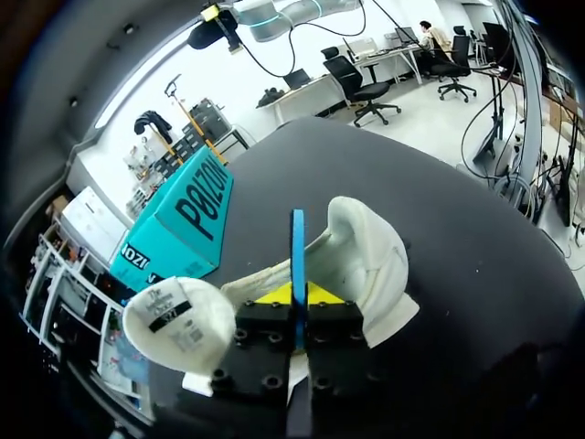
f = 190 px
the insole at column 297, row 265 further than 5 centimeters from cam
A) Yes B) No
A)
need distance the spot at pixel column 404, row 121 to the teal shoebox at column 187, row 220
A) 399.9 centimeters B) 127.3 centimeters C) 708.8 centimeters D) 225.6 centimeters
D)
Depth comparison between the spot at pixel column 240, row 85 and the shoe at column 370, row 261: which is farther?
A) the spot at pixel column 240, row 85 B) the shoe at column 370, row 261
A)
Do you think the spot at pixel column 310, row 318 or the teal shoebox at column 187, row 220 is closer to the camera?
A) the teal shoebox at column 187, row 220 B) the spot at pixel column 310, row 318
B)
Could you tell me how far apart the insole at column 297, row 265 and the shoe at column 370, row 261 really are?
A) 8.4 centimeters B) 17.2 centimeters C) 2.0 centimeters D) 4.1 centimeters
D)
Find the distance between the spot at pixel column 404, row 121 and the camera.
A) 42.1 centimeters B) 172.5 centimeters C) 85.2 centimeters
B)
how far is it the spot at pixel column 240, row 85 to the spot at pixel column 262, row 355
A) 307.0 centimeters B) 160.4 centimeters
A)
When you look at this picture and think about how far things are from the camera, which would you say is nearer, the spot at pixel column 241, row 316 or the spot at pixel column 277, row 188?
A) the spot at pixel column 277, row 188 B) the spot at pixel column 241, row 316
B)
